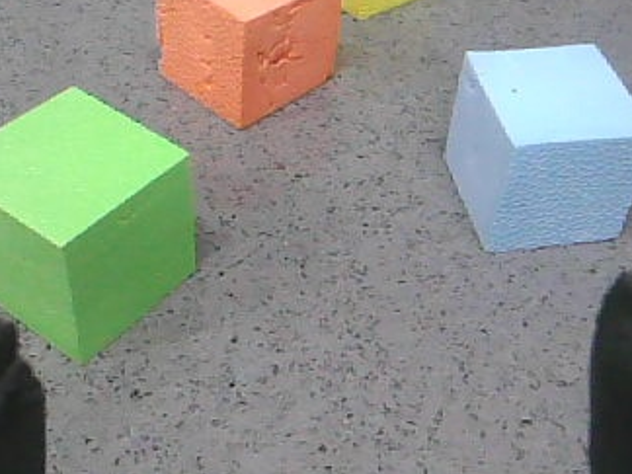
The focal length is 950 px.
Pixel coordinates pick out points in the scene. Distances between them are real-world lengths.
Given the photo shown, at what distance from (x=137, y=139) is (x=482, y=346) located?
14.9cm

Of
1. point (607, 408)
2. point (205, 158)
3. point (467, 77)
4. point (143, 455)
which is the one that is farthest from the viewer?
point (205, 158)

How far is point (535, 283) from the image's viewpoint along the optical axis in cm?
38.6

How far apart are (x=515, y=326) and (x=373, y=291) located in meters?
0.057

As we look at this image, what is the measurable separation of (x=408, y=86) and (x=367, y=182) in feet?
0.246

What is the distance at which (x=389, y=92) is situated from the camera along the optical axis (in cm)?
46.8

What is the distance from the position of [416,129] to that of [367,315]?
4.61 inches

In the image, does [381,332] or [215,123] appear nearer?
[381,332]

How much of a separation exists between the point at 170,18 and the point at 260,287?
14.1cm

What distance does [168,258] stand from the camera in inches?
14.12

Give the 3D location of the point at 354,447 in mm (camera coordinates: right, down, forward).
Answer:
(13, 71, 330)

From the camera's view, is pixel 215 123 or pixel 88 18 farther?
pixel 88 18

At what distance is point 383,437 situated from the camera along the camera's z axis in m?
0.333

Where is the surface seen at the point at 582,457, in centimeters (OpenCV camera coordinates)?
(9.1, 7.5, 33.2)

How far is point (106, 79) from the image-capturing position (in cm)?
46.3

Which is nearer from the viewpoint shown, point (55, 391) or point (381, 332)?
point (55, 391)

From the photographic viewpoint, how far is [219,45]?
0.420 meters

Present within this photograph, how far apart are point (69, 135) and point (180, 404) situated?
0.337ft

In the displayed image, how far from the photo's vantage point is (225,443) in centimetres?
32.9

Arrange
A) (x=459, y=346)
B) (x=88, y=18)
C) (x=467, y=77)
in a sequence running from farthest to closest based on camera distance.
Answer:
1. (x=88, y=18)
2. (x=467, y=77)
3. (x=459, y=346)

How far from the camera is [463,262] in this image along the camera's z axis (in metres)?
0.393

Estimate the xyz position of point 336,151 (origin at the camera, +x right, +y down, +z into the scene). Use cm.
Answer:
(0.9, -3.9, 43.6)

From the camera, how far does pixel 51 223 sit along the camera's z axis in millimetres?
310
